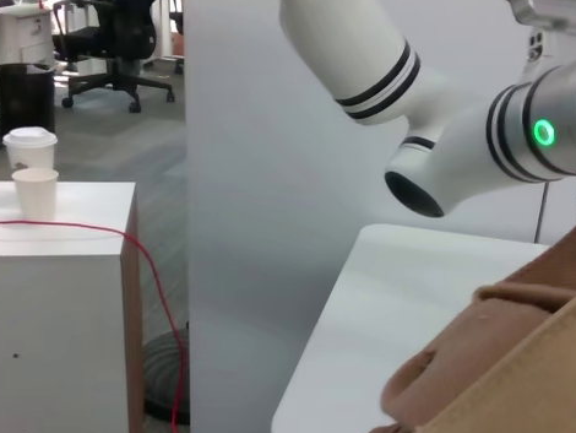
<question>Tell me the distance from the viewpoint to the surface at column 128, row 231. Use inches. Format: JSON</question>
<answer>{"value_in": 57.3}</answer>
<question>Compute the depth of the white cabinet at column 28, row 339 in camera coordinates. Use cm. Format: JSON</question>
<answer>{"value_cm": 136.6}</answer>
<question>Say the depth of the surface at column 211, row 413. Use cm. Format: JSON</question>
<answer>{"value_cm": 101.3}</answer>
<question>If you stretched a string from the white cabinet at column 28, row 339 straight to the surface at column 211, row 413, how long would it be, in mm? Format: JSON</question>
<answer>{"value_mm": 508}</answer>
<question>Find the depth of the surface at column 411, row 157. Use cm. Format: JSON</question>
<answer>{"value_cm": 52.6}</answer>
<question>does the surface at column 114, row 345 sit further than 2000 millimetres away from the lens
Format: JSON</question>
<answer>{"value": false}</answer>
